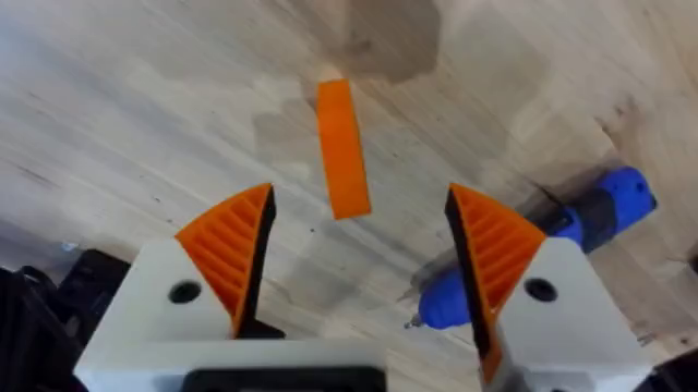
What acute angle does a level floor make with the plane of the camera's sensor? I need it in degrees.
36 degrees
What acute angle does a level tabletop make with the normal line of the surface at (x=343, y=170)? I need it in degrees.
43 degrees
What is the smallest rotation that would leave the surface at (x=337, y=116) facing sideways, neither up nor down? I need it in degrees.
8 degrees
